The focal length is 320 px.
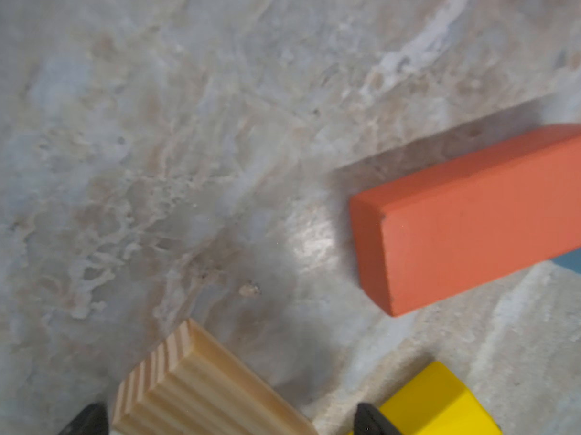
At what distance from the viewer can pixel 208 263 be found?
84mm

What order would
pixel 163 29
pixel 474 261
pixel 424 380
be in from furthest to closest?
pixel 424 380 > pixel 474 261 > pixel 163 29

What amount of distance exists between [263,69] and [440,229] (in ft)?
0.183

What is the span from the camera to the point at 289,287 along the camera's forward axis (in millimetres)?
94

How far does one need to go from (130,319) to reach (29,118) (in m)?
0.052

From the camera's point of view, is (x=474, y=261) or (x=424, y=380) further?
(x=424, y=380)

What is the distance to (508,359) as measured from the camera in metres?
0.131

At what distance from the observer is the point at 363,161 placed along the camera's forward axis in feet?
0.300

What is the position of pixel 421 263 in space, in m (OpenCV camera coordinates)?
(0.031, 0.011, 0.087)

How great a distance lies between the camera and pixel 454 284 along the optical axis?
0.092 meters

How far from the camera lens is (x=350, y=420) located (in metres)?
0.116

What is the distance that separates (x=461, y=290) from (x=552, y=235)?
0.027 metres

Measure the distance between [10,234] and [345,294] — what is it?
9.1cm

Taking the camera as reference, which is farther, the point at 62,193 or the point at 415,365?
the point at 415,365

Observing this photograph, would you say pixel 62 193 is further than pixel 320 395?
No

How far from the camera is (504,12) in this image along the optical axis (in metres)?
0.094

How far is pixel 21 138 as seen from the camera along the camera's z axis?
6.2cm

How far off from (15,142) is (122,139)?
0.076 ft

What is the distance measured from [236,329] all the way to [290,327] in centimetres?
1.7

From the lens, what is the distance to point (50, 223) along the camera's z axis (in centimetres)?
6.8

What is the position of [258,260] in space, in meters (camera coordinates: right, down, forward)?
(-0.010, 0.011, 0.089)

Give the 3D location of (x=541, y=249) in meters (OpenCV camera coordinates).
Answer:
(0.064, 0.008, 0.098)

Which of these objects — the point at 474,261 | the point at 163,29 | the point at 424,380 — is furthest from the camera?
the point at 424,380
